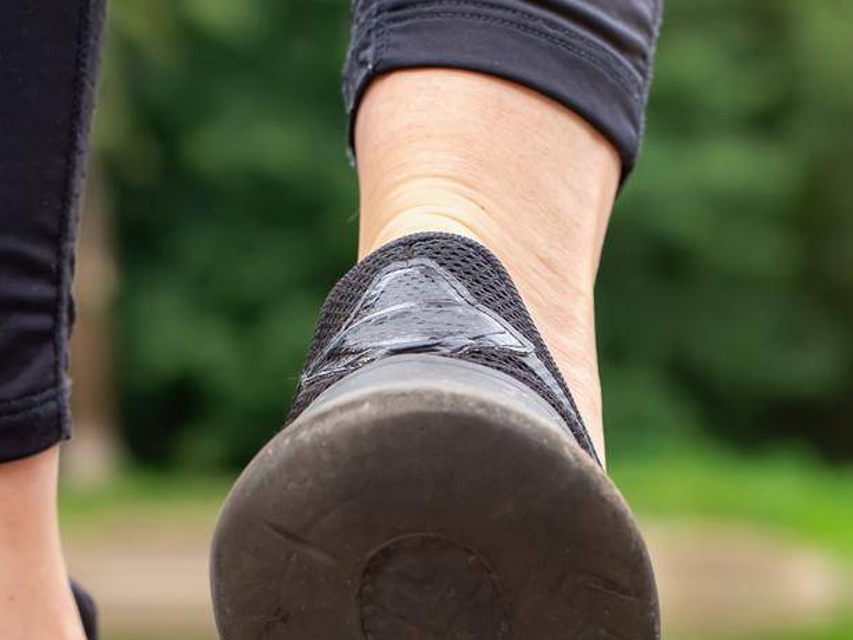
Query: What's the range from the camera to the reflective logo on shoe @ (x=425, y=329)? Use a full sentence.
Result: The depth of the reflective logo on shoe @ (x=425, y=329) is 0.556 metres.
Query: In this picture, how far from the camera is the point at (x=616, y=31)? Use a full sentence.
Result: Seen from the camera, the point at (x=616, y=31) lies at a depth of 0.609 metres.
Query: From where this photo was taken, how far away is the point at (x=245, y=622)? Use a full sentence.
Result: The point at (x=245, y=622) is at a depth of 0.536 metres.
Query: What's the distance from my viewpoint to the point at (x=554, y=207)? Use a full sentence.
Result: Measured from the camera, the point at (x=554, y=207) is 0.605 metres away.
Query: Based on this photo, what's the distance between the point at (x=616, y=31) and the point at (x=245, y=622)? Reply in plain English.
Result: Straight-line distance, the point at (x=616, y=31) to the point at (x=245, y=622): 0.165 metres.
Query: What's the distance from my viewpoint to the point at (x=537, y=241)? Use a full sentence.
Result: The photo places the point at (x=537, y=241) at a depth of 0.600 metres.
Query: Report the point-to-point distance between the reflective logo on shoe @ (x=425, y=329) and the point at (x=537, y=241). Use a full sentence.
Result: A string stretched from the reflective logo on shoe @ (x=425, y=329) to the point at (x=537, y=241) would measure 0.055 metres.
